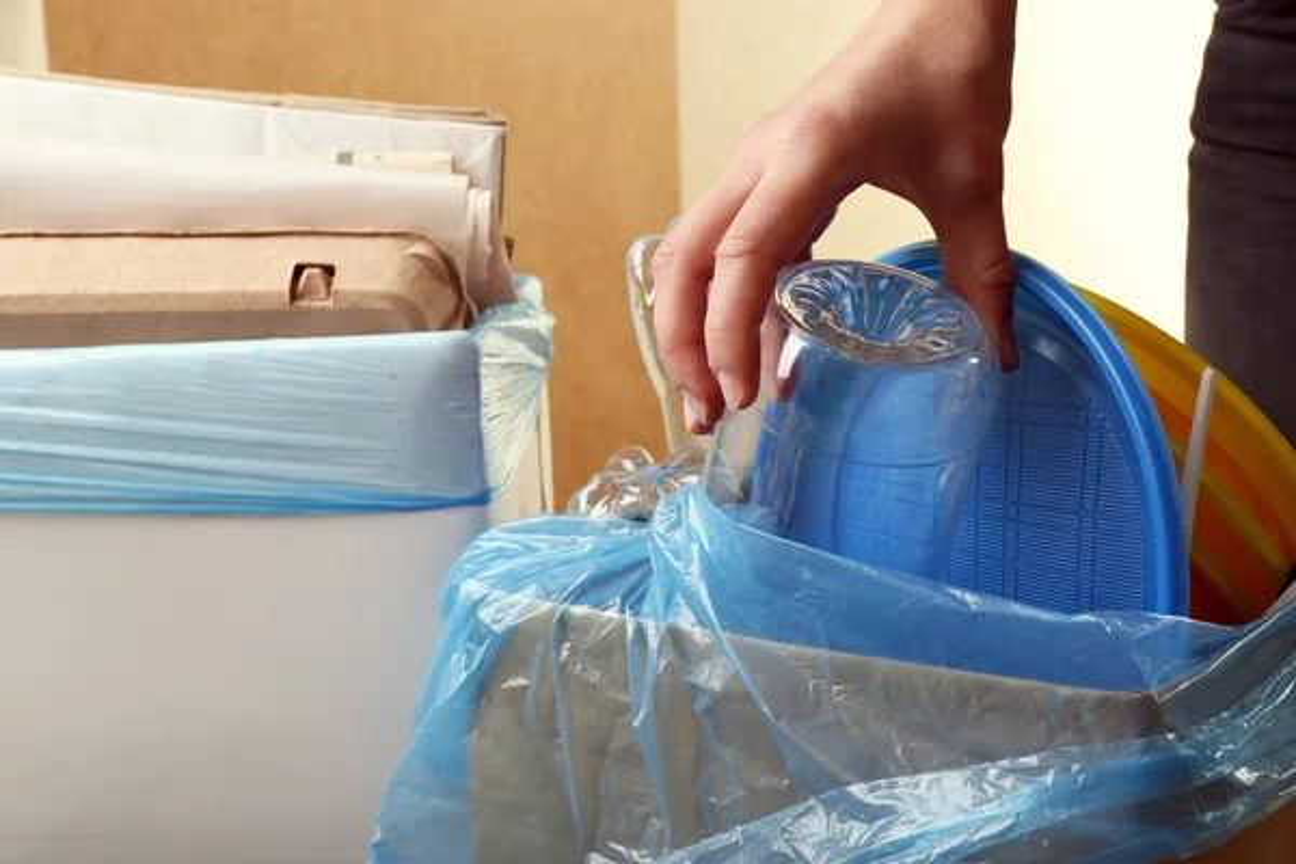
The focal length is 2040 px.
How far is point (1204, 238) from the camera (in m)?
0.901
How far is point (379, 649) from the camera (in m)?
0.954
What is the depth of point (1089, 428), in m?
0.718
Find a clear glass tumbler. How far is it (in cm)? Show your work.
Location: (862, 417)
Edges: (830, 549), (899, 271)
Size in pixels = √((899 − 830)² + (549 − 271)²) = 286 px
True size ≈ 10.0 cm
Depth = focal length × true size ÷ size in pixels = 2040 × 10.0 ÷ 286 = 71.3 cm
